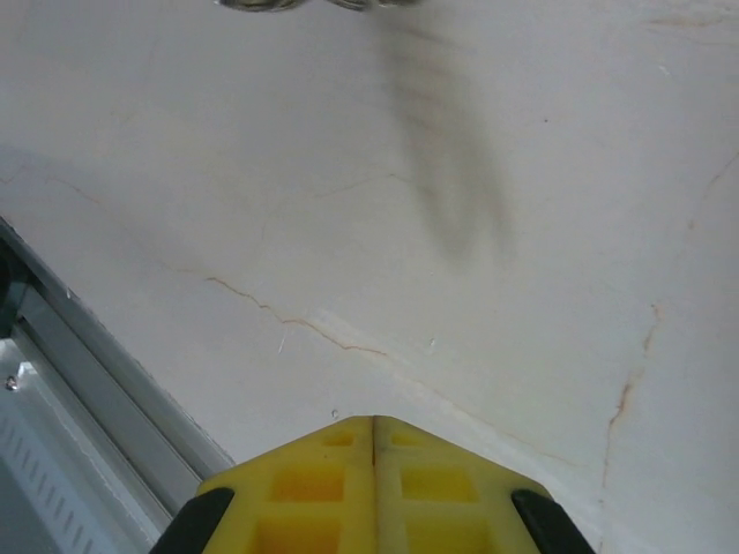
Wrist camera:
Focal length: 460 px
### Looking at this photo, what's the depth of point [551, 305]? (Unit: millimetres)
140 mm

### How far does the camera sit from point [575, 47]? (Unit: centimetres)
13.8 cm

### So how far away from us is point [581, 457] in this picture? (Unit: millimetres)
135 mm

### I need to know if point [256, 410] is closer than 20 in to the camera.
Yes

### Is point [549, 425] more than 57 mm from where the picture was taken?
Yes

